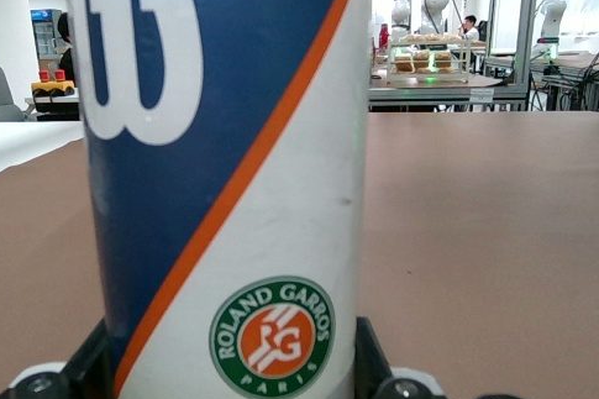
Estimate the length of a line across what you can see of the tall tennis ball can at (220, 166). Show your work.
Physical size ≈ 6.2 cm
Opposite edges: (89, 166), (363, 166)
Size in the image = 363 − 89 = 274 px
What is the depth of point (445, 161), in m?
0.688
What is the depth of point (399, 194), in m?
0.553
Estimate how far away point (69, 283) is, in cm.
37.2
